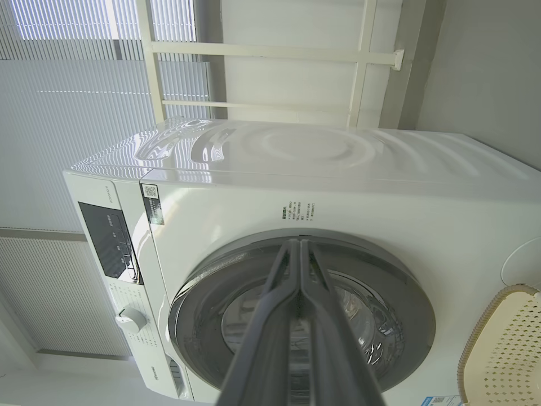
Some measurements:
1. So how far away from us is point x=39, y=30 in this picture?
121 cm
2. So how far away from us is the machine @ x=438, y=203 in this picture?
36 cm
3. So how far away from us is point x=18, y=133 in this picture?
140 cm
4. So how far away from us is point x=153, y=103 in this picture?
107 cm
